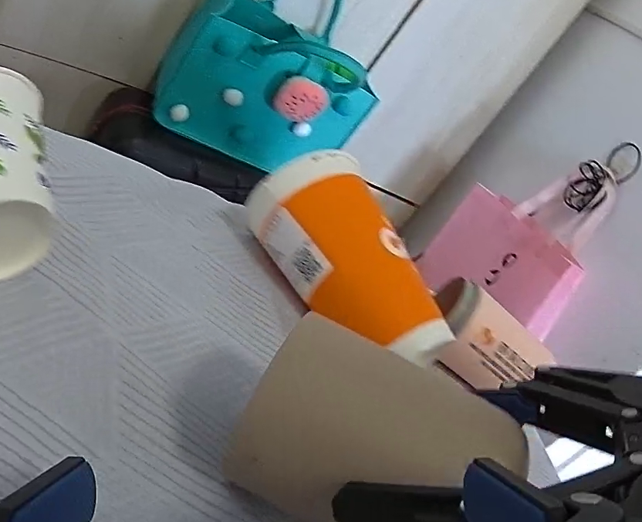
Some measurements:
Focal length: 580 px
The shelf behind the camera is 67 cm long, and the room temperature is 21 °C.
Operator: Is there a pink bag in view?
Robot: Yes, there is a pink bag on the right.
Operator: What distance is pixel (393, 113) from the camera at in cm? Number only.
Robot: 112.7
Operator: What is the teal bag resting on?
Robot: A black case
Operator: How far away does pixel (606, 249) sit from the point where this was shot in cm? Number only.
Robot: 92.6
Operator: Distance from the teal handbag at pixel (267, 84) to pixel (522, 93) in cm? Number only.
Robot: 69.7
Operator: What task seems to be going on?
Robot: Picking up paper cups
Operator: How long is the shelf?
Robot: 67 cm
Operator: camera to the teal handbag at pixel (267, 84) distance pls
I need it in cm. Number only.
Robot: 77.1
